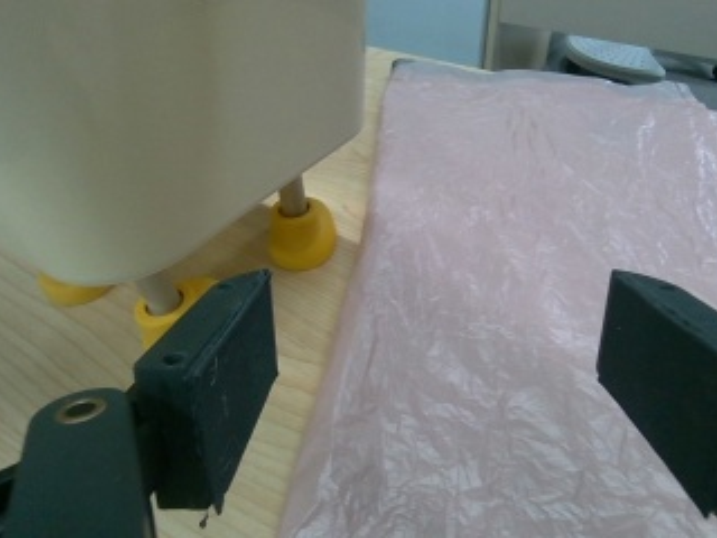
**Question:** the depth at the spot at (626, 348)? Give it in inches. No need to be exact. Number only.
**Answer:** 3

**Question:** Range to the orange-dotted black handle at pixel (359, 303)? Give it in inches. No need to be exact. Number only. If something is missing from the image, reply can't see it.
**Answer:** can't see it

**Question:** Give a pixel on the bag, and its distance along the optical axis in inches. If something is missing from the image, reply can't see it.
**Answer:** (547, 279), 9 inches

